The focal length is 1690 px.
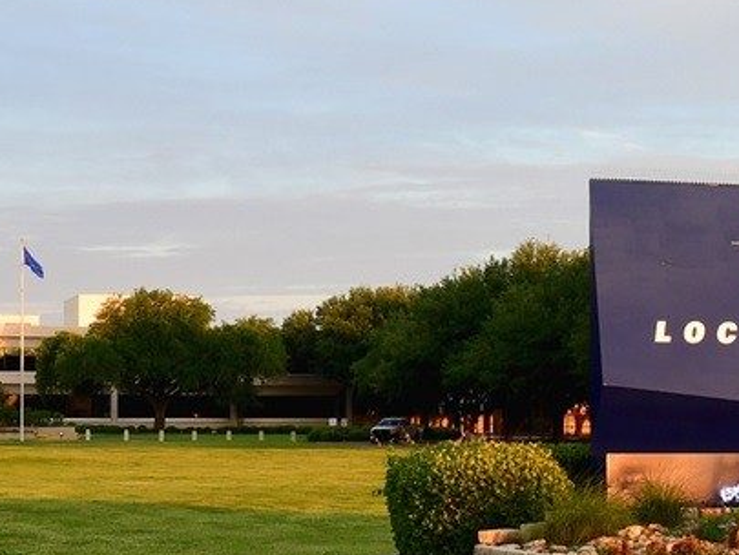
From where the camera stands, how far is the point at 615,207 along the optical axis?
16500mm

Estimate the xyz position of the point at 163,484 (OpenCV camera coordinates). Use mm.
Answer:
(-4724, 4799, 39361)

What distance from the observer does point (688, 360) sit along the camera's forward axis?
16.4m

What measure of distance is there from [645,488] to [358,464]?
3819cm

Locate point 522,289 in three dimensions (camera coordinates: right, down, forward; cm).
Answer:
(726, 57, 7945)

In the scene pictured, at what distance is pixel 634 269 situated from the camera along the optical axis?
1645 cm

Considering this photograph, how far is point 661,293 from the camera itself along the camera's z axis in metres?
16.5

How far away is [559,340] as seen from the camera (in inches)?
2969

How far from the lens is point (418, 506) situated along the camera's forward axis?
15795 millimetres

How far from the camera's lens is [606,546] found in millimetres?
13047

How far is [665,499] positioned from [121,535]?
34.5ft

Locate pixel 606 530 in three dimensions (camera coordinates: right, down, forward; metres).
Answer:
(1.99, 2.12, 13.93)

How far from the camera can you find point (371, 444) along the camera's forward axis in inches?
3120

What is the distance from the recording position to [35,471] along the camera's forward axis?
47.4m
